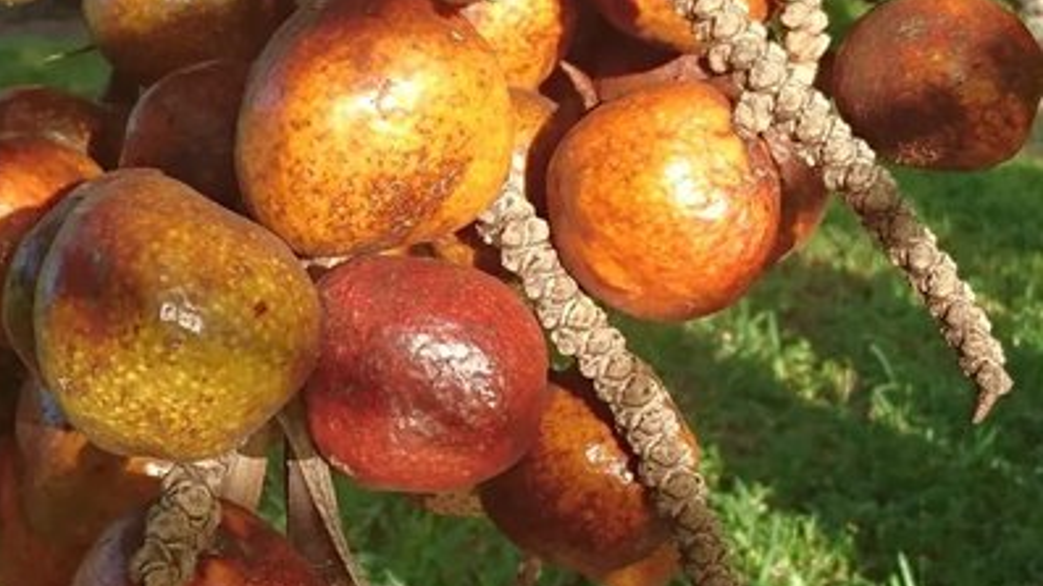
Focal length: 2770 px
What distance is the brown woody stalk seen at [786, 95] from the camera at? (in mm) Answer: It's roughly 449 millimetres from the lens.
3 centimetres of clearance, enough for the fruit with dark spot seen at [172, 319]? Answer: no
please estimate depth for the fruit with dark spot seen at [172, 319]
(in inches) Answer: It's 16.0 inches away.
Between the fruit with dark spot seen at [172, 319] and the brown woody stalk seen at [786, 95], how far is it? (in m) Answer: The distance is about 0.110 metres.
